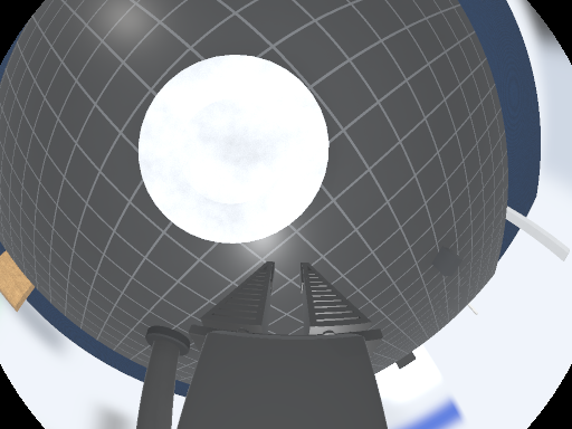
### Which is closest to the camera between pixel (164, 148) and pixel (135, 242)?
Pixel (164, 148) is nearer the lens.

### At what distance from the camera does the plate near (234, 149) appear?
The plate near (234, 149) sits about 17.5 cm away.

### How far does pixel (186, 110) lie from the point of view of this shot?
14.8 cm from the camera.

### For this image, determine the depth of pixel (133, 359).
I'd estimate 33.4 cm.

